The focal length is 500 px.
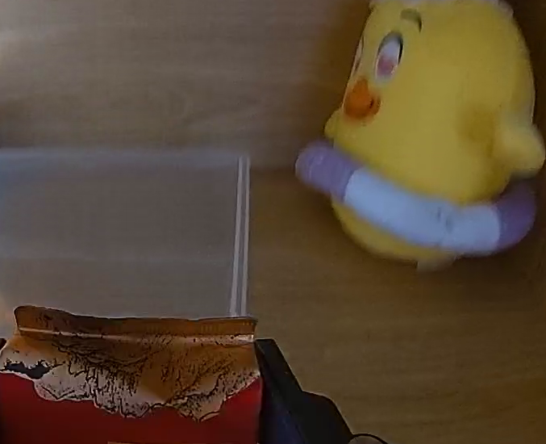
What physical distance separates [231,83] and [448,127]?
19.8cm

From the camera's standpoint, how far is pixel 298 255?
1.105 ft

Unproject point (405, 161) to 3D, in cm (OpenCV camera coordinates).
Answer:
(7.4, -3.2, 26.7)

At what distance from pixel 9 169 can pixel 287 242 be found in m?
0.20

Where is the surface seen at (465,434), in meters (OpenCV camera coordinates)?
(0.105, 0.103, 0.225)

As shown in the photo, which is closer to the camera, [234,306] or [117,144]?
[234,306]

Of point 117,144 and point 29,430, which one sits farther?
point 117,144

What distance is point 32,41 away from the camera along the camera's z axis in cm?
35.4

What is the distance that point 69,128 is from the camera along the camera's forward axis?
0.40 metres

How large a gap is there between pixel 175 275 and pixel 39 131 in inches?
7.90

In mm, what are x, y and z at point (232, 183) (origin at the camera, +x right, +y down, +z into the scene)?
(-24, -23, 300)

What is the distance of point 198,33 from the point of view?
1.207 ft

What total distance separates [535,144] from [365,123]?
10.7 centimetres

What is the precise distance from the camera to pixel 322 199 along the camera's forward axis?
15.57 inches

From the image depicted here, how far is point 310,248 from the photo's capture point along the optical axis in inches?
13.52

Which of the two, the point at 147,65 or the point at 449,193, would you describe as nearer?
the point at 449,193

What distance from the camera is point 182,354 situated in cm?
9.8

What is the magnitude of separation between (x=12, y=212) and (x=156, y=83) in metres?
0.16

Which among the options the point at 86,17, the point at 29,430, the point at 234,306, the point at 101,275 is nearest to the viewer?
the point at 29,430

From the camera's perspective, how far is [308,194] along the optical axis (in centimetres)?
40.2

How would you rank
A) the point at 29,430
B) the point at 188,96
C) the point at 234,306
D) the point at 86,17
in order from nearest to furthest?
the point at 29,430
the point at 234,306
the point at 86,17
the point at 188,96

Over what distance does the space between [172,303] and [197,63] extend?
0.650ft

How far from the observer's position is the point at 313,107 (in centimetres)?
40.9
